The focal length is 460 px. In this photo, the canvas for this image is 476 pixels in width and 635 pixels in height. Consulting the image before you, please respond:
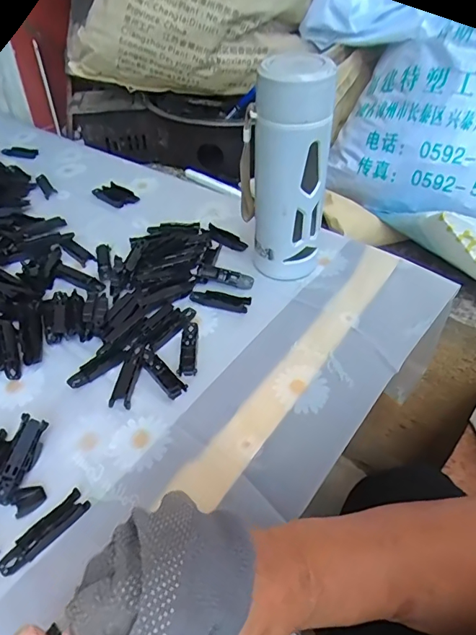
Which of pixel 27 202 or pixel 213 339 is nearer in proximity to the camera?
pixel 213 339

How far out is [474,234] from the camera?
1.899ft

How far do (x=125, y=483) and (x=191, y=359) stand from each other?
12.4cm

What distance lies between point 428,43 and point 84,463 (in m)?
0.694

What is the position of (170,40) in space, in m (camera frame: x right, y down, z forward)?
(-0.100, -0.412, 0.688)

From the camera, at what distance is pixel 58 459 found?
0.367m

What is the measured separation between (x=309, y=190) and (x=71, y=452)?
0.311 m

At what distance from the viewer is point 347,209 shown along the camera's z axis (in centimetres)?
70.4

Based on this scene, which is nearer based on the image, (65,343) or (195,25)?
(65,343)

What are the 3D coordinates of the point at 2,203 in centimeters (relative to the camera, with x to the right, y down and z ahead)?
(-32.0, -15.5, 62.8)

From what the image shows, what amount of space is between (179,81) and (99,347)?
513mm

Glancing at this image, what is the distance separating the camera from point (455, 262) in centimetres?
60.8

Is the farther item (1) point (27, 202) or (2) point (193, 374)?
(1) point (27, 202)

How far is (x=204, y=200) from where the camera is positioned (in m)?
0.628

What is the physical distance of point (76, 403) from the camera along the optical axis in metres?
0.404

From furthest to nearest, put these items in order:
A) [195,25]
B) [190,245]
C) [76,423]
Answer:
[195,25] > [190,245] > [76,423]

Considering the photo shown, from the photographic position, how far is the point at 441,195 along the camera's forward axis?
66.1 cm

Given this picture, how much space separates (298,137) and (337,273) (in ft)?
0.547

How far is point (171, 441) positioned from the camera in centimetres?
37.1

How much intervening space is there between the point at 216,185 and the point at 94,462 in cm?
58.8

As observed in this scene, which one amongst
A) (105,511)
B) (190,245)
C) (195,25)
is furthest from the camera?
(195,25)

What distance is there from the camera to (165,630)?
0.197 m

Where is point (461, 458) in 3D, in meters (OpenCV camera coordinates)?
(0.252, 0.159, 0.521)
